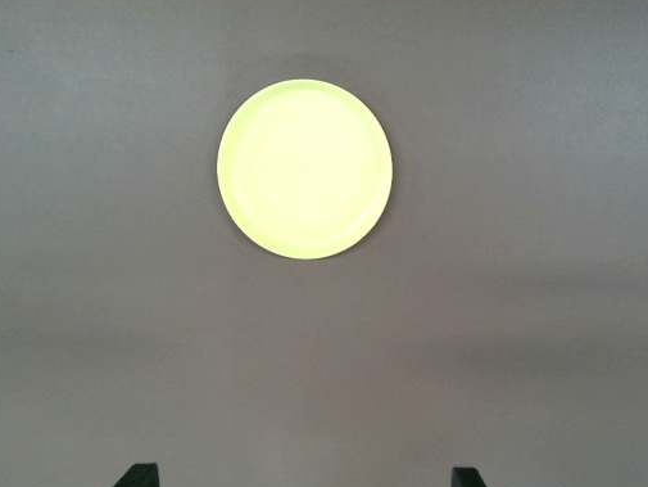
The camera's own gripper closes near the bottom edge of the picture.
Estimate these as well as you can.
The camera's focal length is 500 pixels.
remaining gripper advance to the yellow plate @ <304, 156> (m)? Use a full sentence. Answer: Measured along the approach axis, the fingertips are short of the yellow plate @ <304, 156> by 0.395 metres.
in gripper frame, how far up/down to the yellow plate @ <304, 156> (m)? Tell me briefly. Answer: You'd move 0.169 metres up.
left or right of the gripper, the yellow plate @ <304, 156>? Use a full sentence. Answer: With respect to the fingers, the yellow plate @ <304, 156> is located on the left.
